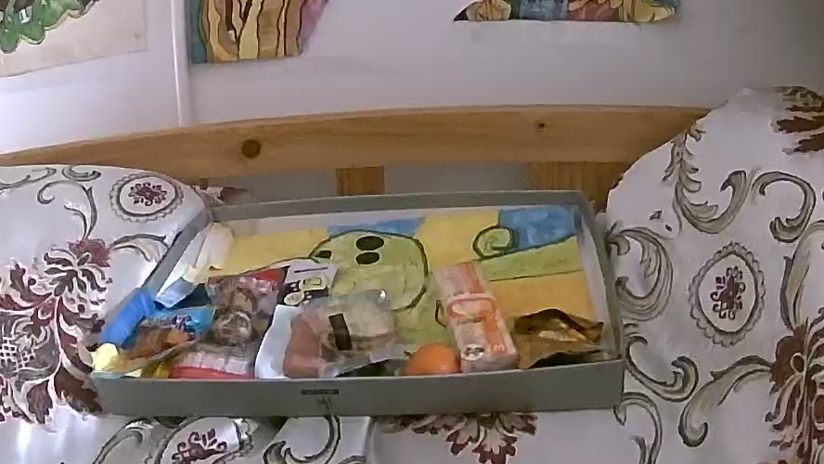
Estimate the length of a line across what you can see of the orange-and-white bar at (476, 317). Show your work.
Actual size ≈ 3.7 cm
Edges: (447, 328), (500, 310)
Apparent size = √((500 − 447)² + (328 − 310)²) = 56 px
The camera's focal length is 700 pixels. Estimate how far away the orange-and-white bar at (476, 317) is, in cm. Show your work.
Distance from the camera = focal length × actual size / apparent size = 700 × 3.7 / 56 = 46.2 cm
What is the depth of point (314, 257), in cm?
60.2
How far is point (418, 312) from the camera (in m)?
0.518
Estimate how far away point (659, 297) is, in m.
0.482
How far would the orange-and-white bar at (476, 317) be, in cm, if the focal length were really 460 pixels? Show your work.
Distance from the camera = focal length × actual size / apparent size = 460 × 3.7 / 56 = 30.4 cm
